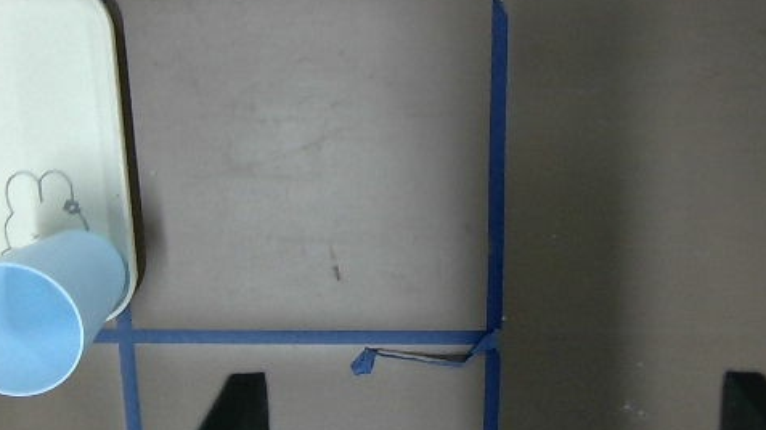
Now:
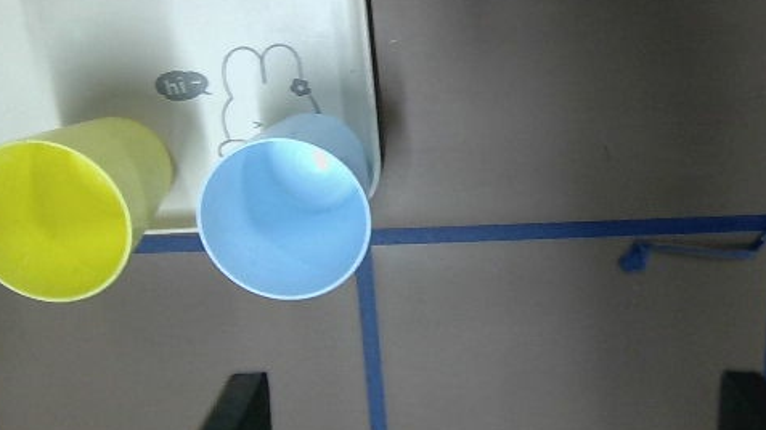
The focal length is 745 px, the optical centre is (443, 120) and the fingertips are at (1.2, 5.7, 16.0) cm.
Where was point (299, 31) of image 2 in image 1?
[71, 161]
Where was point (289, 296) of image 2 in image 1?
[18, 396]
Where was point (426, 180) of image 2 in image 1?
[182, 289]
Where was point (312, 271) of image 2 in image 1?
[42, 372]
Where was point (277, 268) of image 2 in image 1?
[12, 369]
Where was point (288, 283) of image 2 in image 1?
[19, 381]
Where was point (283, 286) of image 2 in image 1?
[14, 384]
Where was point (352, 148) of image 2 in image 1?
[104, 261]
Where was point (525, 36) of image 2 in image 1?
[268, 173]
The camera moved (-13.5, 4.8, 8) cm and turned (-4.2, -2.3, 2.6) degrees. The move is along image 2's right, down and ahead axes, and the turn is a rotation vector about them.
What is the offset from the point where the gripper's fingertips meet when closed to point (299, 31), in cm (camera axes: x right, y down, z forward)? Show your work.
Same point in image 1: (71, 161)
Lens distortion: small
Without the rotation = (71, 161) rotated by (4.2, 2.3, -2.6) degrees = (109, 122)
Shift in x = 109 - 299 = -190 px
Pixels from centre = 109 - 443 = -334 px
Depth = (focal length * move right - pixels from centre * move ahead) / shift = (745 * (-13.5) - (-334) * 8) / (-190) = (-10057.5 - (-2672)) / (-190) = -7385.5 / (-190) = 38.9 cm
Right of the camera = (x - centre x) * depth / focal length = (299 - 443) * 38.9 / 745 = -7.5 cm
Down from the camera = (y - centre y) * depth / focal length = (31 - 120) * 38.9 / 745 = -4.6 cm
From the fingertips = (right, down, depth) - fingertips = (-7.5, -4.6, 38.9) - (1.2, 5.7, 16.0) = (-8.7, -10.3, 22.9) cm
Between the fingers? no
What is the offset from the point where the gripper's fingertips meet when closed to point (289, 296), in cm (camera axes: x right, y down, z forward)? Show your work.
Same point in image 1: (18, 396)
Lens distortion: small
Without the rotation = (18, 396) rotated by (4.2, 2.3, -2.6) degrees = (78, 348)
Shift in x = 78 - 289 = -211 px
Pixels from centre = 78 - 443 = -365 px
Depth = (focal length * move right - pixels from centre * move ahead) / shift = (745 * (-13.5) - (-365) * 8) / (-211) = (-10057.5 - (-2920)) / (-211) = -7137.5 / (-211) = 33.8 cm
Right of the camera = (x - centre x) * depth / focal length = (289 - 443) * 33.8 / 745 = -7.0 cm
Down from the camera = (y - centre y) * depth / focal length = (296 - 120) * 33.8 / 745 = 8.0 cm
From the fingertips = (right, down, depth) - fingertips = (-7.0, 8.0, 33.8) - (1.2, 5.7, 16.0) = (-8.2, 2.3, 17.8) cm
Between the fingers? no
